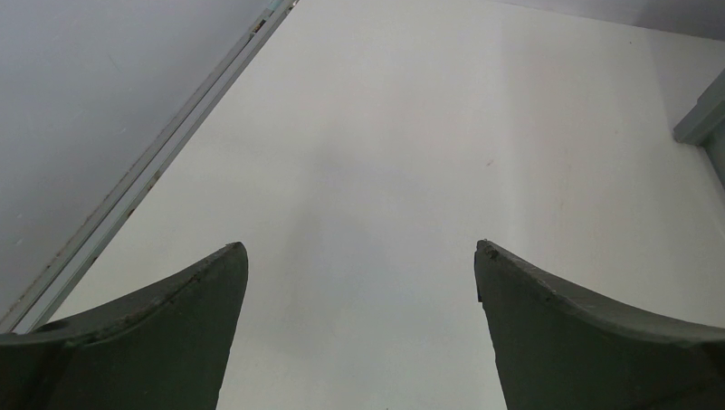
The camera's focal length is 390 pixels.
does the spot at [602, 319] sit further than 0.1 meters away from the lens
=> No
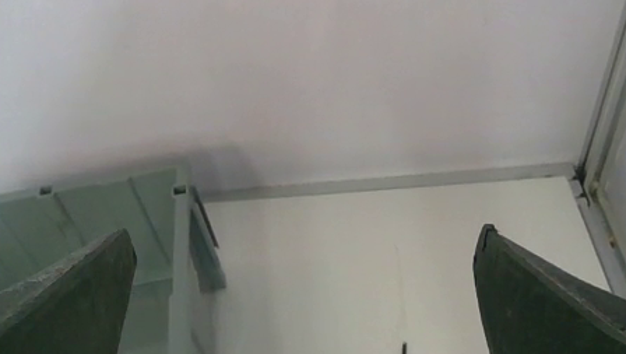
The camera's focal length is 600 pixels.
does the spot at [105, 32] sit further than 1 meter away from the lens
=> No
